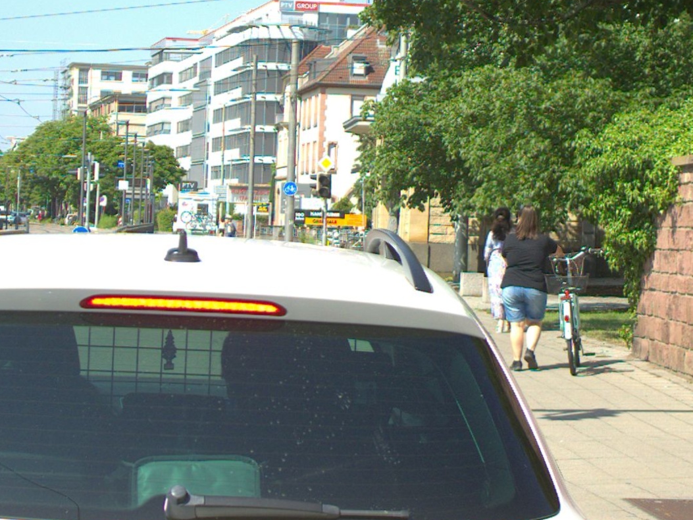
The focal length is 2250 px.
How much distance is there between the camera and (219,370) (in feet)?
12.8

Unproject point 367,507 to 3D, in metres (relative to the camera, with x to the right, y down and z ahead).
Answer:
(0.03, 0.41, 3.74)

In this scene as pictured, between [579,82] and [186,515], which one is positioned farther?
[579,82]

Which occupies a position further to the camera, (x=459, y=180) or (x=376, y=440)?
(x=459, y=180)

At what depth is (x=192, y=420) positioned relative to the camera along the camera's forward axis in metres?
3.67

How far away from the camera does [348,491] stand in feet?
12.5

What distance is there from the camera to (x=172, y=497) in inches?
146

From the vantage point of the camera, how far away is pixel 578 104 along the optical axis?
3877 centimetres

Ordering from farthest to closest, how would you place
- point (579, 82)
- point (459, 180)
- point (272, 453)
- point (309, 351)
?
1. point (459, 180)
2. point (579, 82)
3. point (309, 351)
4. point (272, 453)

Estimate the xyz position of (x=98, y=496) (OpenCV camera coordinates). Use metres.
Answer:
(-0.41, 0.39, 3.69)

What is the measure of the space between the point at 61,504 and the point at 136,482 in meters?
0.14

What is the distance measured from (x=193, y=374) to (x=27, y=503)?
353 mm

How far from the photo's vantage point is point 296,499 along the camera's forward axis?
12.2ft

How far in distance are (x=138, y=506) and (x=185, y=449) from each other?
19 cm

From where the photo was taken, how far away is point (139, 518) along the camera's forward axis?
3600 millimetres

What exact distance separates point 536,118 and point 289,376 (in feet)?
117

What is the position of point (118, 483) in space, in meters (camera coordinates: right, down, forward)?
(-0.38, 0.37, 3.76)

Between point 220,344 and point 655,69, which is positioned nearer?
point 220,344

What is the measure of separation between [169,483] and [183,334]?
258mm

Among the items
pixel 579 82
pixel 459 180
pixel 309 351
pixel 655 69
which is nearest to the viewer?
pixel 309 351

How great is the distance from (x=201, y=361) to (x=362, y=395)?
0.28 meters

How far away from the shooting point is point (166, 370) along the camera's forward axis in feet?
12.9

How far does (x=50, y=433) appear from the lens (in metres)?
3.73
